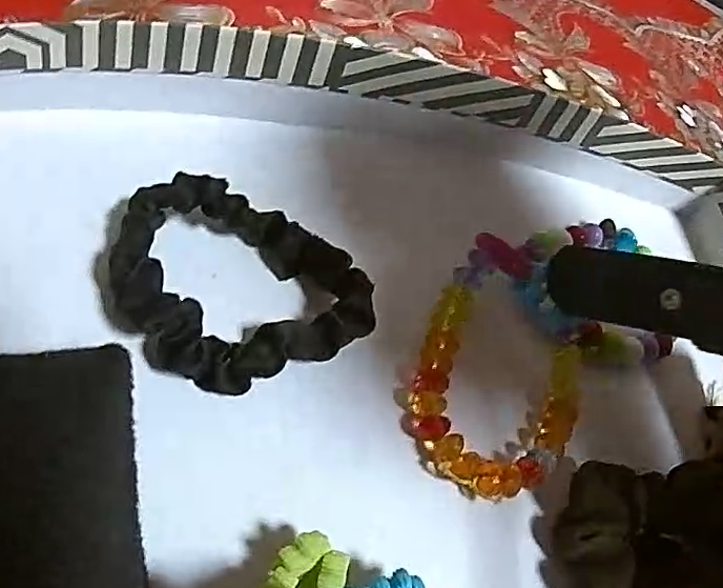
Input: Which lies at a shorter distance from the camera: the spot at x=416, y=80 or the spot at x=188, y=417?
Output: The spot at x=188, y=417
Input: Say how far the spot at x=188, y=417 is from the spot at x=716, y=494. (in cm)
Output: 14.9 centimetres
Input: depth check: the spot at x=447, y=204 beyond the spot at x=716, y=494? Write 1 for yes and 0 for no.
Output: 1
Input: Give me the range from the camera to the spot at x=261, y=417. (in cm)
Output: 15.7 centimetres
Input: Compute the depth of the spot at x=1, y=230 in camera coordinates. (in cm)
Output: 16.3 centimetres
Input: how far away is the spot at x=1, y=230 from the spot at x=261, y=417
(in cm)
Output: 9.2 centimetres
